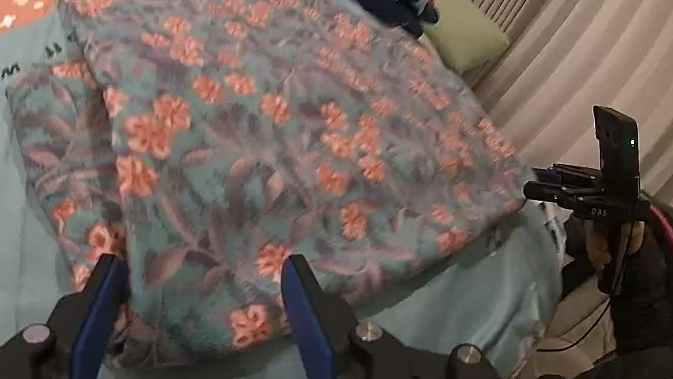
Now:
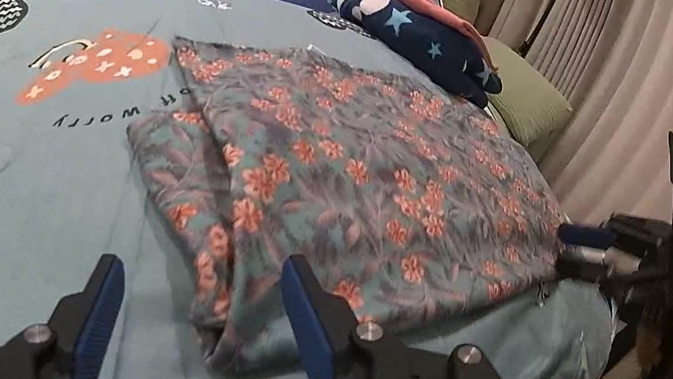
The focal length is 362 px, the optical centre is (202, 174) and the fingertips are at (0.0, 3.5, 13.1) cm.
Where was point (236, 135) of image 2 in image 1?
[120, 78]
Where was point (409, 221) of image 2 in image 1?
[343, 164]
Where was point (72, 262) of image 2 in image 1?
out of view
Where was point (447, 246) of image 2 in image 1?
[390, 190]
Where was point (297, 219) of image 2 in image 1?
[203, 173]
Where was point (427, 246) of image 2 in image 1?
[366, 192]
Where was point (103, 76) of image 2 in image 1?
out of view
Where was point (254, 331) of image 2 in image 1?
[173, 321]
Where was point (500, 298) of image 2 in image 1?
[452, 248]
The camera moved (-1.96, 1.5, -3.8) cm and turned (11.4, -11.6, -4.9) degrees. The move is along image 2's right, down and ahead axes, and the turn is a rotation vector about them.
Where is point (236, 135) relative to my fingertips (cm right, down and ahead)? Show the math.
Same point in image 1: (120, 78)
Lens distortion: small
Corrected for the turn = (120, 78) rotated by (-11.4, 11.6, 4.9) degrees = (201, 150)
Parallax in x = 201 - 236 = -35 px
Pixels from centre = 201 - 202 = -1 px
Depth = (focal length * move right - pixels from centre * move ahead) / parallax = (362 * (-1.96) - (-1) * (-3.8)) / (-35) = (-709.52 - 3.8) / (-35) = -713.32 / (-35) = 20.4 cm
Right of the camera = (x - centre x) * depth / focal length = (236 - 202) * 20.4 / 362 = 1.9 cm
Down from the camera = (y - centre y) * depth / focal length = (135 - 174) * 20.4 / 362 = -2.2 cm
From the fingertips = (right, down, depth) - fingertips = (1.9, -2.2, 20.4) - (0.0, 3.5, 13.1) = (1.9, -5.7, 7.3) cm
Between the fingers? no
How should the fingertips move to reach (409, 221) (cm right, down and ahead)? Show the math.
Same point in image 1: (343, 164)
Lens distortion: too large to triangulate
Depth ~ 20.1 cm
Right of the camera ~ 13.1 cm
Down from the camera ~ 3.0 cm
From the fingertips = (right, down, depth) - fingertips = (13.1, 3.0, 20.1) - (0.0, 3.5, 13.1) = (13.1, -0.5, 7.0) cm
Between the fingers? no
